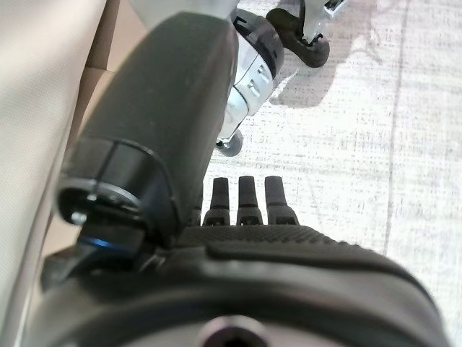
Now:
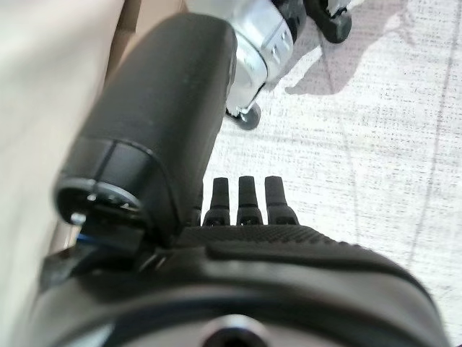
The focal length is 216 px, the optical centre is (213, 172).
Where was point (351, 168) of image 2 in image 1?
[333, 192]
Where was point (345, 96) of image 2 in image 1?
[323, 122]
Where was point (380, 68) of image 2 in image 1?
[354, 94]
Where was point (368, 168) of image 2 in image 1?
[351, 192]
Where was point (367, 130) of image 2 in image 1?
[346, 154]
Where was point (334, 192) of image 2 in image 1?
[320, 217]
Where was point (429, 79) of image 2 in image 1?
[401, 103]
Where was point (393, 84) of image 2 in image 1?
[367, 109]
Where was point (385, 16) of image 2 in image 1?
[355, 44]
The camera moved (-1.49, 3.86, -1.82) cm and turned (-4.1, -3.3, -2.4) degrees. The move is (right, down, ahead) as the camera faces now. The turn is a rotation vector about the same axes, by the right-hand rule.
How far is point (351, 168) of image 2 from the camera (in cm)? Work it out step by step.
Match in image 1: (333, 192)
Lens distortion: small
Corrected for the turn = (333, 192) rotated by (4.1, 3.3, 2.4) degrees = (349, 182)
Shift in y = 182 - 168 = 14 px
Pixels from centre = 182 - 172 = 10 px
Depth = (focal length * move down - pixels from centre * move ahead) / shift = (216 * 3.86 - 10 * (-1.82)) / 14 = (833.76 - (-18.2)) / 14 = 851.96 / 14 = 60.9 cm
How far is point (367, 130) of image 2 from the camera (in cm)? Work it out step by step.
Match in image 1: (346, 154)
Lens distortion: small
Corrected for the turn = (346, 154) rotated by (4.1, 3.3, 2.4) degrees = (366, 143)
Shift in y = 143 - 130 = 13 px
Pixels from centre = 143 - 172 = -29 px
Depth = (focal length * move down - pixels from centre * move ahead) / shift = (216 * 3.86 - (-29) * (-1.82)) / 13 = (833.76 - 52.78) / 13 = 780.98 / 13 = 60.1 cm
